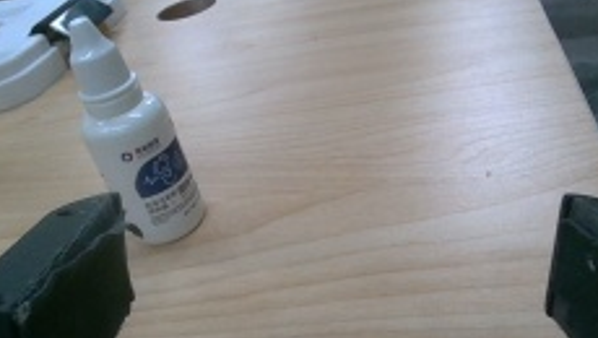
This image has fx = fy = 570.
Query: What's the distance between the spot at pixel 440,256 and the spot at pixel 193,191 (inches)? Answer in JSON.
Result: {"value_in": 3.7}
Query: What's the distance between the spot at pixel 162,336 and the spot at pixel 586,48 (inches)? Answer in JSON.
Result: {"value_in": 62.1}
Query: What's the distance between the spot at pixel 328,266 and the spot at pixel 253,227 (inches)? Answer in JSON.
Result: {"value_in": 1.5}
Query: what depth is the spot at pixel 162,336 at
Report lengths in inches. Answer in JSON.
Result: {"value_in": 6.8}
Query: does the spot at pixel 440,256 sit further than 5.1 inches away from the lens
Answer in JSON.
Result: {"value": true}
